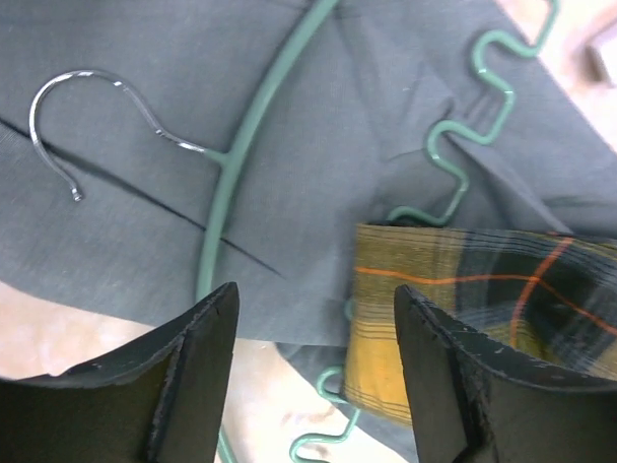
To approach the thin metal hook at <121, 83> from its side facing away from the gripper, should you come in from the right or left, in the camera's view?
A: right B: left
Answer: B: left
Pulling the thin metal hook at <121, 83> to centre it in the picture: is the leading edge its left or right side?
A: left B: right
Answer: B: right
